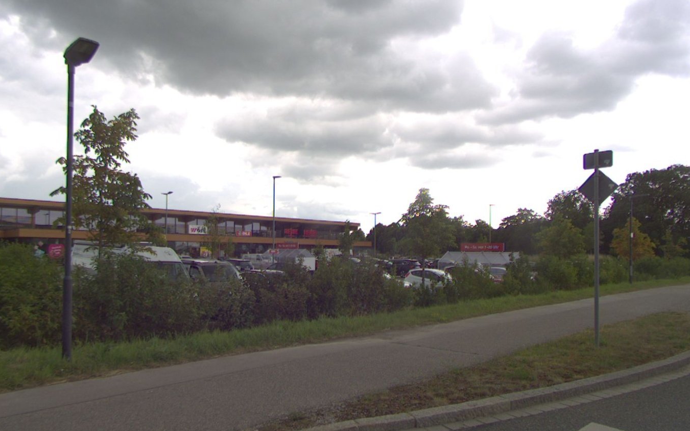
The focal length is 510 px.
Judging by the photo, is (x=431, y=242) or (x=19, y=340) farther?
(x=431, y=242)

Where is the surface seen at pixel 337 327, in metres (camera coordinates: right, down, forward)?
(-0.16, 2.11, 9.86)

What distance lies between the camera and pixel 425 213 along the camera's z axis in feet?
69.1

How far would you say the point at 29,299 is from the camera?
28.0 ft

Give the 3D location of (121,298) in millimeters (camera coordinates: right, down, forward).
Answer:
(-4274, 1534, 9215)

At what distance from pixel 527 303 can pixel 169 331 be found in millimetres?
10164

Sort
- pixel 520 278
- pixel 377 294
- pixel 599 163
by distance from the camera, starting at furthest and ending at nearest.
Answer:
pixel 520 278 → pixel 377 294 → pixel 599 163

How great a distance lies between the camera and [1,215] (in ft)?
198

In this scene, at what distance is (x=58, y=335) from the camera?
29.6ft

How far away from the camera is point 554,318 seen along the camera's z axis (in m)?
12.2

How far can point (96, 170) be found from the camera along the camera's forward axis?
10910 mm

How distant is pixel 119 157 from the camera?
11455mm

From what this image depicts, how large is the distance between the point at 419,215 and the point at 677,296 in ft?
29.2

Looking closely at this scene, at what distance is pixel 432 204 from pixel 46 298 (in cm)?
1503

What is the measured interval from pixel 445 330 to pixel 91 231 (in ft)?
26.2

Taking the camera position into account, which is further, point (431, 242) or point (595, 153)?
point (431, 242)

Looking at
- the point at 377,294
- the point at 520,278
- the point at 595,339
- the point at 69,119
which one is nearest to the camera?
the point at 69,119

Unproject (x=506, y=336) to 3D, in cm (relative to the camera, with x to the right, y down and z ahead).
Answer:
(293, 214, 957)

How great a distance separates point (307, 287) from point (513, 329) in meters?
5.62

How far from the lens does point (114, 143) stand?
11.1 meters

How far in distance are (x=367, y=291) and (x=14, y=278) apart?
9.76 m

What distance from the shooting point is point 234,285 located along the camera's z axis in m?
11.8

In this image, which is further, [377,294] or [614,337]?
[377,294]
